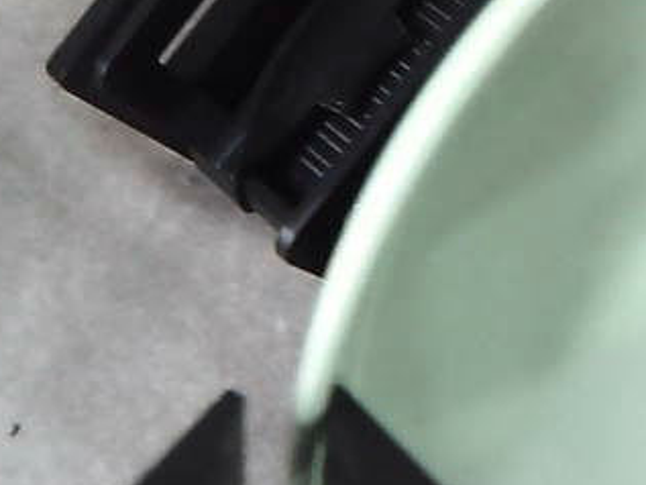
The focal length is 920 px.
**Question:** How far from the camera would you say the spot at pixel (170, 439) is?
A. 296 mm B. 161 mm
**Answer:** A

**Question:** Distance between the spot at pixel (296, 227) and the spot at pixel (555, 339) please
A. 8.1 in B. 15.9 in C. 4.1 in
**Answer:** C

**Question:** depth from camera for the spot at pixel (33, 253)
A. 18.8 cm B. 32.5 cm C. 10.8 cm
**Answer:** B

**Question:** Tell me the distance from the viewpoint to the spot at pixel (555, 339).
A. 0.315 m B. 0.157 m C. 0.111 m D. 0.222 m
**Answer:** B

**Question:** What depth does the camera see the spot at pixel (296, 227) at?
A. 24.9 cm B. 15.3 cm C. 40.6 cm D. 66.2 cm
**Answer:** A

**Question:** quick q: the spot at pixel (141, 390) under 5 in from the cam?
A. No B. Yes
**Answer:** A

